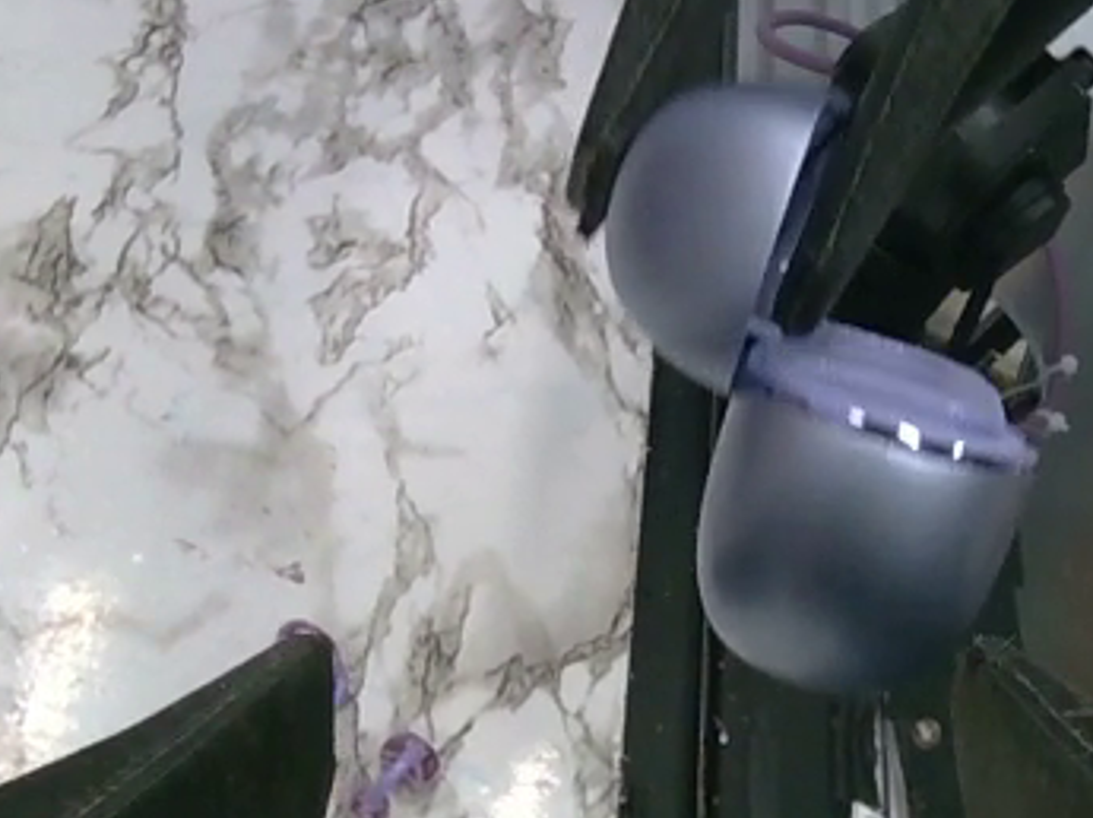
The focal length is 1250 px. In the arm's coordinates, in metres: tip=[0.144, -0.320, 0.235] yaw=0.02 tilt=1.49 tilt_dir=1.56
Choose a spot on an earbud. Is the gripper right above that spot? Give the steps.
Earbud: at (866, 470)
Going straight down, the gripper lands at: (643, 672)
Gap right in the image: about -0.001 m
Gap up in the image: about -0.011 m (measured in the arm's xy plane; from this camera angle, the point appears above the landing spot)
Image right, in the arm's axes = (cos(yaw), sin(yaw)) = (cos(0.02), sin(0.02)) = (1.000, 0.020)
Image up, in the arm's axes = (-sin(yaw), cos(yaw)) = (-0.020, 1.000)
Move = gap right * image right + gap up * image up = -0.001 * (1.000, 0.020) + (-0.011) * (-0.020, 1.000) = (-0.001, -0.011) m
New position = tip + move = (0.144, -0.320) + (-0.001, -0.011) = (0.143, -0.331) m
Distance to move = sqrt((-0.001)^2 + (-0.011)^2) = 0.011 m
Lined up (within 0.02 m)? 0.011 < 0.02, so yes
